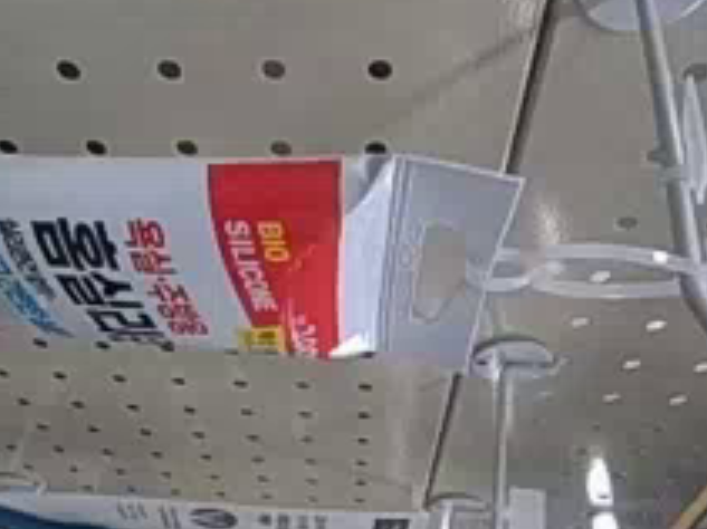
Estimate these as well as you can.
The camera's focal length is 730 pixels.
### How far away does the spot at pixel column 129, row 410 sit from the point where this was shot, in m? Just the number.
0.362

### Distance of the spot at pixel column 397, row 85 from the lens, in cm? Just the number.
20.2

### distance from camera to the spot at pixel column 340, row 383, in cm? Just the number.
33.2

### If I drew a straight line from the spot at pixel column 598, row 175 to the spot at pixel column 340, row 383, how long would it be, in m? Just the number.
0.155

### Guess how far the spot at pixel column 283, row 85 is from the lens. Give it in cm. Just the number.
20.2

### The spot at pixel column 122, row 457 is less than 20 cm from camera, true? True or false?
False.

